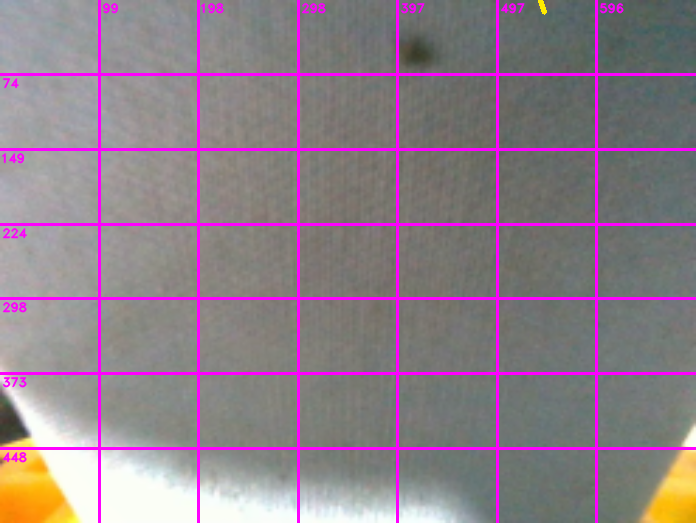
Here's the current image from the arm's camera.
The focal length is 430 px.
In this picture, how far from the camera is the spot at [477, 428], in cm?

5.6 cm.

